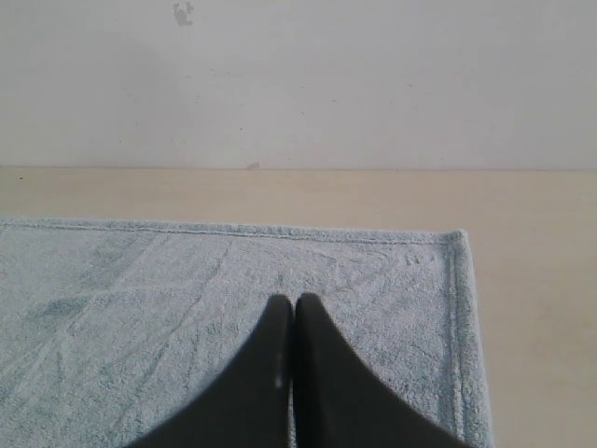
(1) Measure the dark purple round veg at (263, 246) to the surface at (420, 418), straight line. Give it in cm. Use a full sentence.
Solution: No dark purple round veg in view, so I can't say.
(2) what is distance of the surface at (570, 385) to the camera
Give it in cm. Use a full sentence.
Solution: The z-distance from the camera to the surface at (570, 385) is 33.1 centimeters.
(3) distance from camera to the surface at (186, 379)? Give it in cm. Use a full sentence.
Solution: The surface at (186, 379) appears at a camera distance of 36.3 centimeters.
